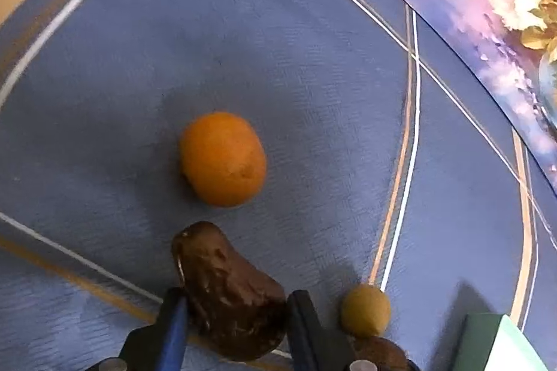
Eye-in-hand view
distance from camera to the small yellow-green fruit near (365, 308)? Roughly is fine.

0.15m

Could you estimate how far the dark brown wrinkled avocado near (238, 305) is from the camera? Roughly is fine.

0.11m

